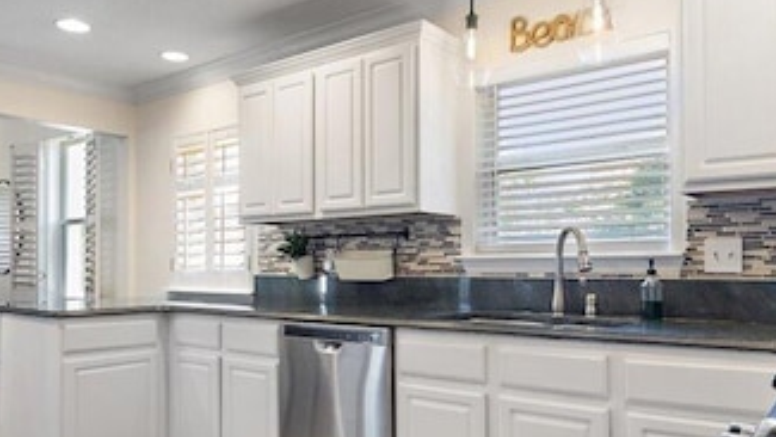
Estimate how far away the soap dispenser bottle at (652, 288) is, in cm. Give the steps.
Edges: (651, 258), (651, 320)
Actual size ≈ 23.8 cm
Size in the image = 320 - 258 = 62 px
Focal length ≈ 670 px
Distance = focal length · actual size / size in the image = 670 · 23.8 / 62 = 257.2 cm
